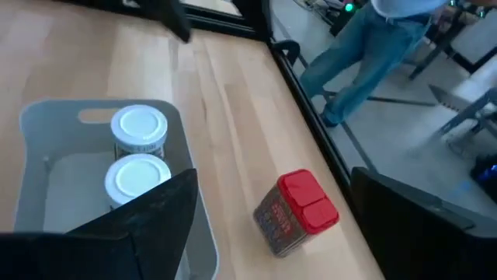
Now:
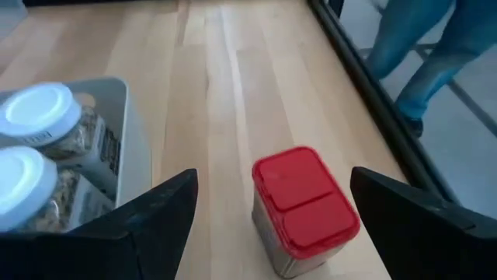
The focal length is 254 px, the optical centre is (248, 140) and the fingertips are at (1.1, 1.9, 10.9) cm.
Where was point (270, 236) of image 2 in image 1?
[275, 227]
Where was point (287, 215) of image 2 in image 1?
[304, 210]
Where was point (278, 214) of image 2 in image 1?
[299, 209]
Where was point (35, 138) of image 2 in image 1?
[146, 148]
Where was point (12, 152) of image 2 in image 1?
[144, 158]
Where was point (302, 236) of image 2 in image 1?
[313, 221]
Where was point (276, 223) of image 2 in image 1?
[297, 214]
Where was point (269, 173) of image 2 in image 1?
[290, 184]
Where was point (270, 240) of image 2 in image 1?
[273, 231]
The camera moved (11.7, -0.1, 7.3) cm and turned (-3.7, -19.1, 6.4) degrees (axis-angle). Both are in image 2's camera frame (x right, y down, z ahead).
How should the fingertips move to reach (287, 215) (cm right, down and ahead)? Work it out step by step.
Same point in image 1: (304, 210)
Lens distortion: small
Without the rotation = (304, 210) rotated by (3.7, 19.1, -6.4) degrees = (410, 189)
Parallax in x = 410 - 287 = 123 px
Pixels from centre = 410 - 248 = 162 px
Depth = (focal length * move right - pixels from centre * move ahead) / parallax = (254 * 11.7 - 162 * 7.3) / 123 = (2971.8 - 1182.6) / 123 = 1789.2 / 123 = 14.5 cm
Right of the camera = (x - centre x) * depth / focal length = (287 - 248) * 14.5 / 254 = 2.2 cm
Down from the camera = (y - centre y) * depth / focal length = (215 - 140) * 14.5 / 254 = 4.3 cm
From the fingertips = (right, down, depth) - fingertips = (2.2, 4.3, 14.5) - (1.1, 1.9, 10.9) = (1.1, 2.4, 3.6) cm
Would closing now pinch that exact spot? no
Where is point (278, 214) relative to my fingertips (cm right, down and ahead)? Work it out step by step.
Same point in image 1: (299, 209)
Lens distortion: small
Without the rotation = (299, 209) rotated by (3.7, 19.1, -6.4) degrees = (403, 188)
Parallax in x = 403 - 278 = 125 px
Pixels from centre = 403 - 248 = 155 px
Depth = (focal length * move right - pixels from centre * move ahead) / parallax = (254 * 11.7 - 155 * 7.3) / 125 = (2971.8 - 1131.5) / 125 = 1840.3 / 125 = 14.7 cm
Right of the camera = (x - centre x) * depth / focal length = (278 - 248) * 14.7 / 254 = 1.7 cm
Down from the camera = (y - centre y) * depth / focal length = (214 - 140) * 14.7 / 254 = 4.3 cm
From the fingertips = (right, down, depth) - fingertips = (1.7, 4.3, 14.7) - (1.1, 1.9, 10.9) = (0.6, 2.4, 3.8) cm
Would closing now pinch that exact spot? no
